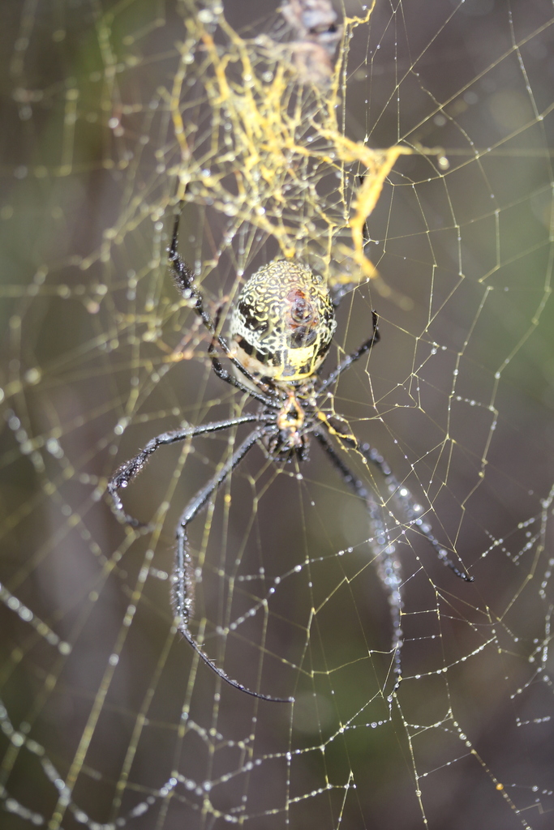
(1) closer one? pixel x=182, y=326 / the spider seen at x=282, y=414
Solution: the spider seen at x=282, y=414
(2) From the camera, how far is pixel x=148, y=196?
Solution: approximately 15.9 centimetres
(3) I want to know how far pixel x=490, y=520 is from the camera.
Solution: approximately 12.7 centimetres
(4) Range to pixel x=475, y=459?
Solution: approximately 12.5 centimetres
(5) Tell me the distance between the spider seen at x=282, y=414 and pixel x=182, y=326.
Solution: approximately 5.4 centimetres
